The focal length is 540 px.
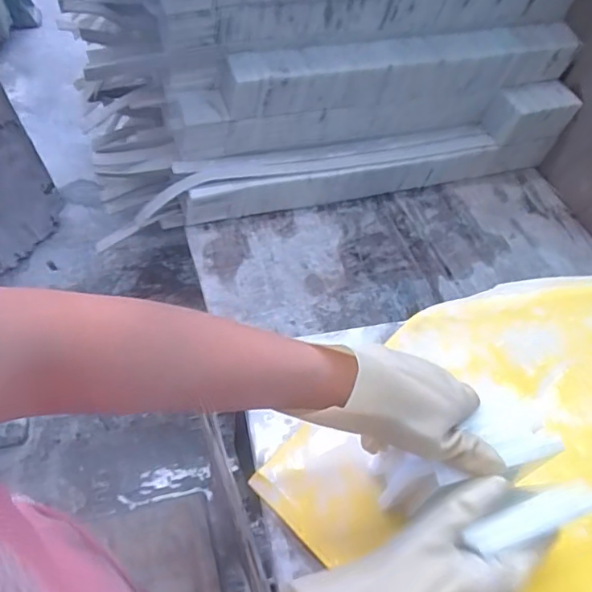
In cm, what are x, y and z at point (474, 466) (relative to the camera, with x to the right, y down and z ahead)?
(12.2, 11.7, 37.5)

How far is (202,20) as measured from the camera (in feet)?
3.779

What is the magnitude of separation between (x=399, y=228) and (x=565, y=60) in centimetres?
60.4

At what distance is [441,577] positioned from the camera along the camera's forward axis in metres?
0.330

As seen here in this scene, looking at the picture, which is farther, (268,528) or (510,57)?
(510,57)

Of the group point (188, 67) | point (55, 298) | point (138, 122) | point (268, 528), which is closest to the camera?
point (55, 298)

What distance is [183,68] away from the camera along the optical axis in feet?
3.878

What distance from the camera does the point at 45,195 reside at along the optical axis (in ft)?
5.011

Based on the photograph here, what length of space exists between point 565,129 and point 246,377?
1.456m

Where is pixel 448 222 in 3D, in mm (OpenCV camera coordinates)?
(399, -194, 1422)

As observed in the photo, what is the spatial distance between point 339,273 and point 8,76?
1.574 metres

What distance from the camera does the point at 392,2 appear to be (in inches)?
48.80

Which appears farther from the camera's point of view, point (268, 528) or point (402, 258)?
point (402, 258)

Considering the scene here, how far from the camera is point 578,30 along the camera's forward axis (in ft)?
4.574

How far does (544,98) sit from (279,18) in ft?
2.314

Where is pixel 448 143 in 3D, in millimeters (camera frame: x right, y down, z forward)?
(403, -404, 1429)

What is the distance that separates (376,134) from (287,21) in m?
0.352

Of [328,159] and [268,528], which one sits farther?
[328,159]

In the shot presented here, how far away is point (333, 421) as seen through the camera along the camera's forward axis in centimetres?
33.8

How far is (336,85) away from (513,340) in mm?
881

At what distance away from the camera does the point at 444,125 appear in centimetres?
144.9

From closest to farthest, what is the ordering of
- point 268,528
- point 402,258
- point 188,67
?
point 268,528, point 188,67, point 402,258

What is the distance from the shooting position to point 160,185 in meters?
1.347
